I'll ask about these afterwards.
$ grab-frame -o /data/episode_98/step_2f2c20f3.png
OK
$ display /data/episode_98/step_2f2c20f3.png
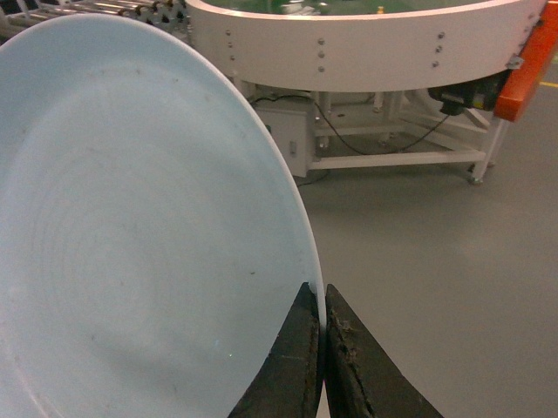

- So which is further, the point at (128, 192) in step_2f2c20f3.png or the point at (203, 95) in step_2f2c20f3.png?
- the point at (128, 192) in step_2f2c20f3.png
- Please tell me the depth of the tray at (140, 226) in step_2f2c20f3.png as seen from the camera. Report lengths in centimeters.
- 12.9 cm
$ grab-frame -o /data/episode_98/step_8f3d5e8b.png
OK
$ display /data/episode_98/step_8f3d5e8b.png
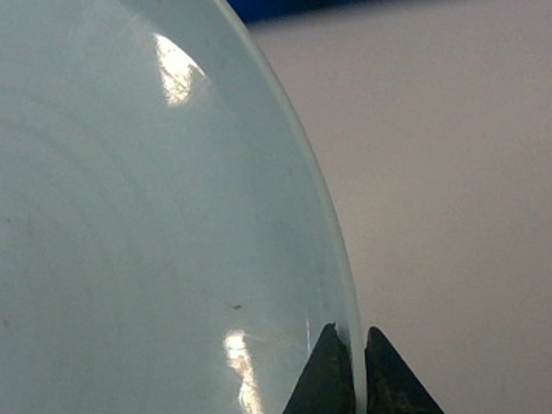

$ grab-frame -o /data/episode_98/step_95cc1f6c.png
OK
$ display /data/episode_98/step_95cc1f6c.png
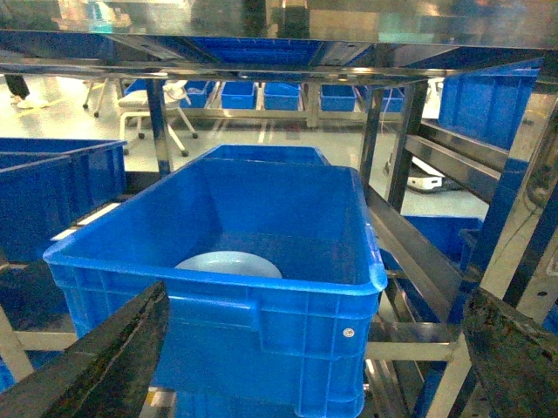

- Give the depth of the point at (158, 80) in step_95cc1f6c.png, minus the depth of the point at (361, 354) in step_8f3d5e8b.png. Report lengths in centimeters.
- 92.5 cm
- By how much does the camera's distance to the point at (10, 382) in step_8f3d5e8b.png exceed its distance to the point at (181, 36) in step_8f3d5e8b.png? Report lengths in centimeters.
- 2.4 cm
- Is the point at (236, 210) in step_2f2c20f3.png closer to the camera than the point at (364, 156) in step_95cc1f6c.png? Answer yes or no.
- yes
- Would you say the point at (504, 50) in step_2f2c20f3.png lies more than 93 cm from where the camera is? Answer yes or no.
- yes
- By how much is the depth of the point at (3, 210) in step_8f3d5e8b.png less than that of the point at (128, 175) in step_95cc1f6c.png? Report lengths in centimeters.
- 107.9 cm
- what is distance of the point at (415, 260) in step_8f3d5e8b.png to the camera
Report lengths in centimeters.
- 26.3 cm
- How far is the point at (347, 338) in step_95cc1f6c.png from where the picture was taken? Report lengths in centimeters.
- 30.6 cm
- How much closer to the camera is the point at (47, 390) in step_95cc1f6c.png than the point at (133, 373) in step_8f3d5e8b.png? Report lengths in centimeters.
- 5.9 cm
